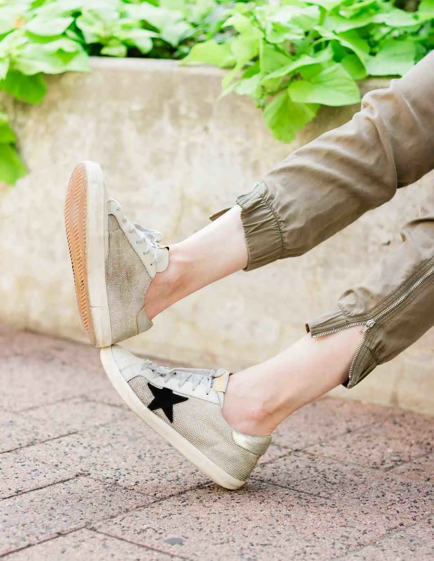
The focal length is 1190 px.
Give the depth of the star sneaker near (108,259) relative to the camera.
1: 1.6 m 2: 0.8 m
1: 1.6 m
What is the maximum extent of the canvas sneaker upper near (187,413)?
1: 1.3 m 2: 0.6 m 3: 0.1 m 4: 0.3 m
4: 0.3 m
So how long's the elastic gathered cuff near (260,229), in m? Roughly is fine.
0.1 m
For this image, determine the depth of the elastic gathered cuff near (260,229).
1: 3.2 m 2: 1.6 m
2: 1.6 m
How far away does the canvas sneaker upper near (187,413) sit from the point where this was shot?
1: 3.0 m 2: 0.9 m 3: 1.7 m 4: 0.5 m
3: 1.7 m
please estimate depth for the sneaker sole near (90,247)
1: 0.4 m 2: 0.8 m 3: 0.2 m 4: 1.6 m
4: 1.6 m
